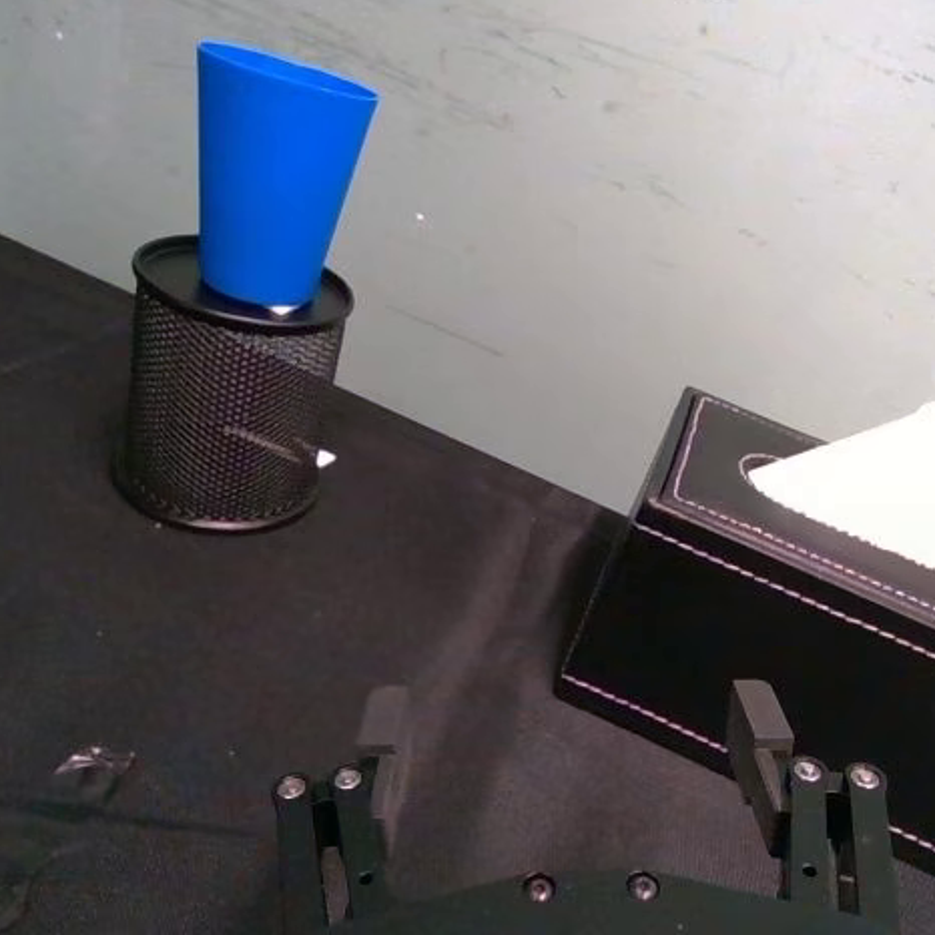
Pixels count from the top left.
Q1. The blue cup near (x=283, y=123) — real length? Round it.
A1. 0.09 metres

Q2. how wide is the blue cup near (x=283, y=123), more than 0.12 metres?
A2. Nope

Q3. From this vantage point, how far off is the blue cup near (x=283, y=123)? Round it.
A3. 0.26 metres

